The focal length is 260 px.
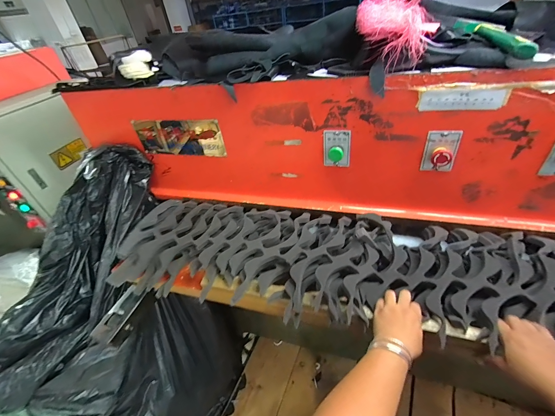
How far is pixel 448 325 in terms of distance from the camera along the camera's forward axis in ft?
1.593

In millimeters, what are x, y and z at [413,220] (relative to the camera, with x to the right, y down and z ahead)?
(335, 30, 650)

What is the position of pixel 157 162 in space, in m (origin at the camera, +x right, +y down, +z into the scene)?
(-0.367, -0.139, 0.807)

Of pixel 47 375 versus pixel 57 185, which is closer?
pixel 47 375

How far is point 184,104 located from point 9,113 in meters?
0.754

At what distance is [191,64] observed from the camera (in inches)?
28.31

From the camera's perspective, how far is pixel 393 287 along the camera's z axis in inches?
21.93

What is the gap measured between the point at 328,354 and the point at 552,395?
3.482 feet

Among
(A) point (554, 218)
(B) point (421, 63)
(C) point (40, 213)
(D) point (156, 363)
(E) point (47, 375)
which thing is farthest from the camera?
(C) point (40, 213)

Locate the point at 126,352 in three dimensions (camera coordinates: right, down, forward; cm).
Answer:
(-47.2, 45.3, 82.9)

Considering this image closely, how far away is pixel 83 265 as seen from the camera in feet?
2.944

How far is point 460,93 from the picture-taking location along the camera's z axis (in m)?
0.448

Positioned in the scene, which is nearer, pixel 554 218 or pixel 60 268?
pixel 554 218

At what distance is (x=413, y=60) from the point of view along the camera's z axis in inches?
17.49

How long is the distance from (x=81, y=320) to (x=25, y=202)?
53.6 cm

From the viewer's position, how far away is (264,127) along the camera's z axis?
634 millimetres

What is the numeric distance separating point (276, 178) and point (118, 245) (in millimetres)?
493

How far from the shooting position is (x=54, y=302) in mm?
845

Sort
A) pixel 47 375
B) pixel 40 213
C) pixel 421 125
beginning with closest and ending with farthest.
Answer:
1. pixel 421 125
2. pixel 47 375
3. pixel 40 213

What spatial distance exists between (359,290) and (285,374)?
984 mm

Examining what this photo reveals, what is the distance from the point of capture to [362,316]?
0.478m

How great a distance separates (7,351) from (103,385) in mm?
302

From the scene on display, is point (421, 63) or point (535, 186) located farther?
point (535, 186)
